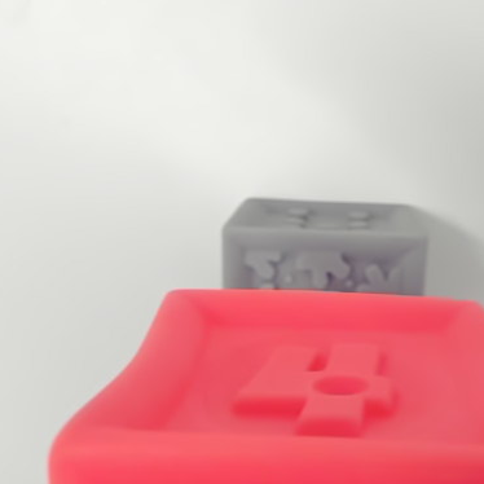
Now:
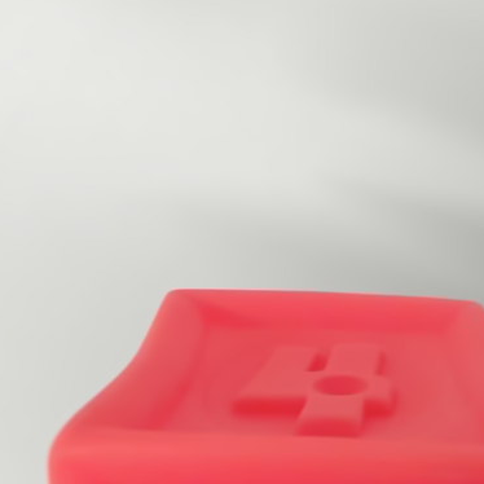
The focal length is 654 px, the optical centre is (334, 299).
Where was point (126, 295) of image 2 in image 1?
out of view
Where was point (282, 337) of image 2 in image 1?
moved
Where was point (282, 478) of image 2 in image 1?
moved
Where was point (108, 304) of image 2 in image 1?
out of view
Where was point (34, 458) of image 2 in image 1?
out of view
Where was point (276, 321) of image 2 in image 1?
moved
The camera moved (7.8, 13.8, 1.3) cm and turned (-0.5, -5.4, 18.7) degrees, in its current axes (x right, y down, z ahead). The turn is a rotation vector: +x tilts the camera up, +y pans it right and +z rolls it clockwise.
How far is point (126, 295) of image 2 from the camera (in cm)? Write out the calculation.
In image 1: out of view, so can't triangulate
Depth by eye ≈ 26.0 cm
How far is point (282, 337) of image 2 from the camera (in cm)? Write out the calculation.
In image 1: it moved, so can't triangulate
Depth by eye ≈ 10.3 cm
